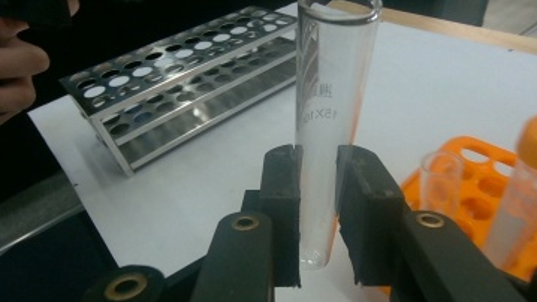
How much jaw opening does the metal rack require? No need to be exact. 0.11 metres or so.
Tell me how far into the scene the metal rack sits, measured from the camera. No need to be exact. It's 0.31 metres away.
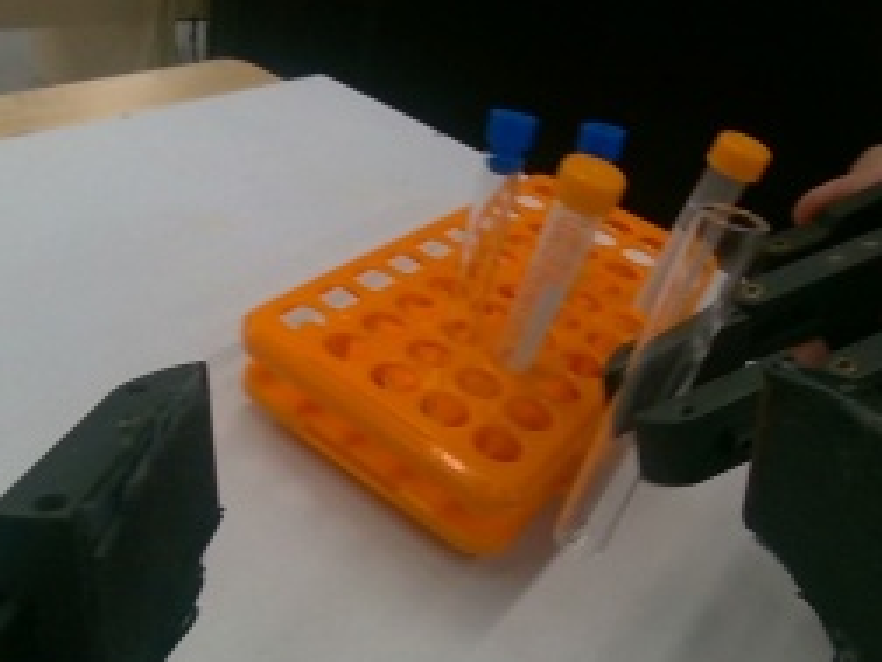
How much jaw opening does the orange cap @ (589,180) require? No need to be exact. 0.02 metres or so.
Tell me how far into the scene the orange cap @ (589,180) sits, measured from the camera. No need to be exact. It's 0.24 metres away.
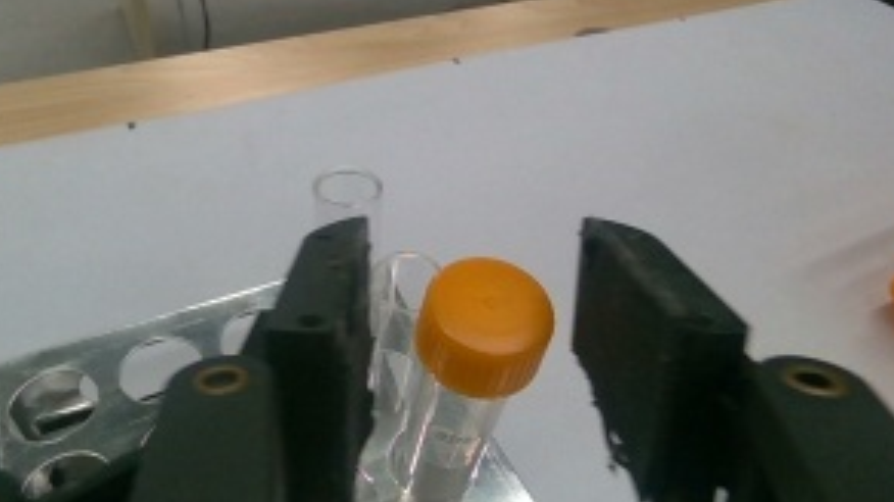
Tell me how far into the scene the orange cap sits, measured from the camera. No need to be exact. It's 0.10 metres away.
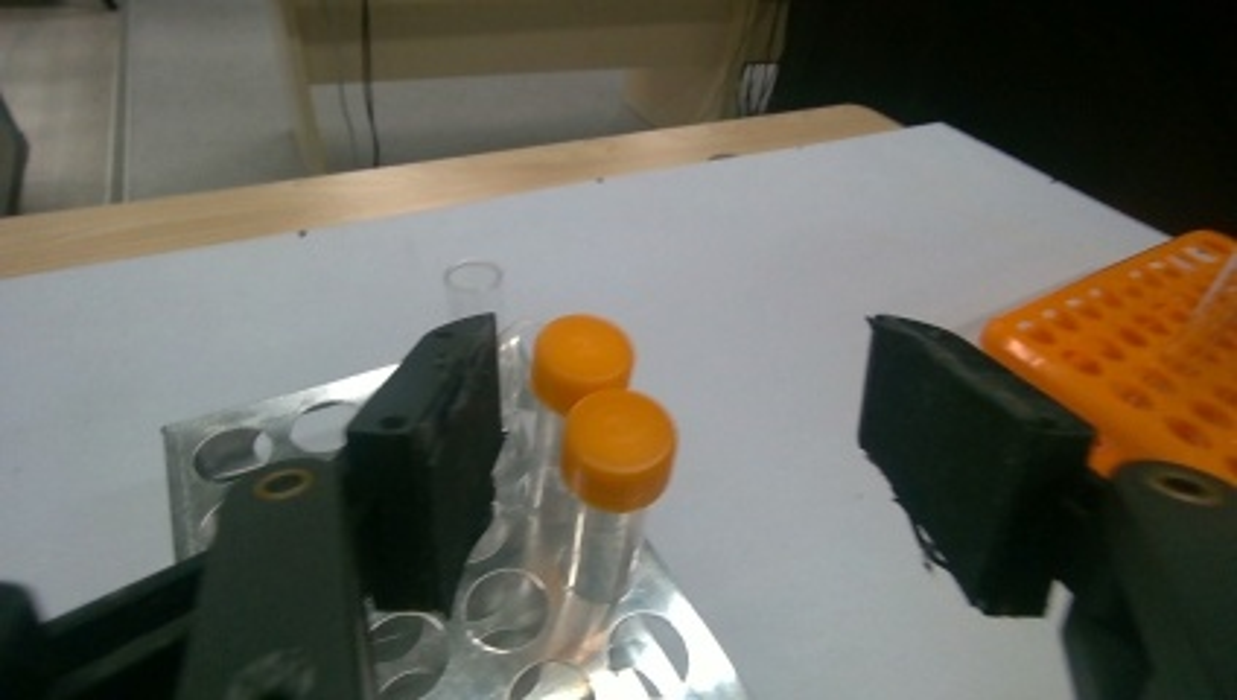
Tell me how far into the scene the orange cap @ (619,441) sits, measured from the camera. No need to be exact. It's 0.11 metres away.
